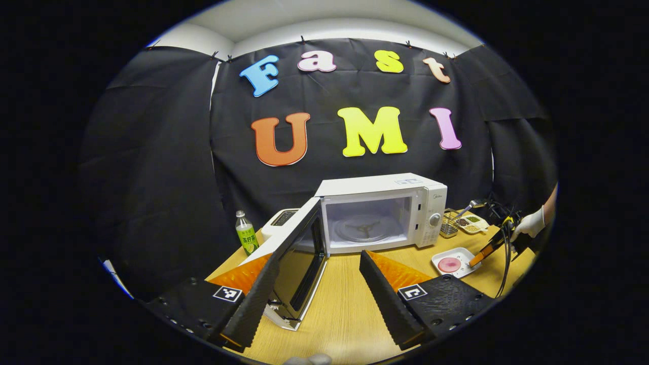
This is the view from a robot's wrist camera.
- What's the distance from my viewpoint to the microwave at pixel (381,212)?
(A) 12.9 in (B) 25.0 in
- B
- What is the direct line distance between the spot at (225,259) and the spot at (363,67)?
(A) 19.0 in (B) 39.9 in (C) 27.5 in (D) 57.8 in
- D
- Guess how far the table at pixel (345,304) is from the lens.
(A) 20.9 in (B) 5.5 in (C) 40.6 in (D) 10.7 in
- D
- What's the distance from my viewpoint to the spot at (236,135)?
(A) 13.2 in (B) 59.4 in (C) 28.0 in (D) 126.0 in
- C
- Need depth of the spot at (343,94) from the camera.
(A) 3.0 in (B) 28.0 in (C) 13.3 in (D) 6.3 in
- B
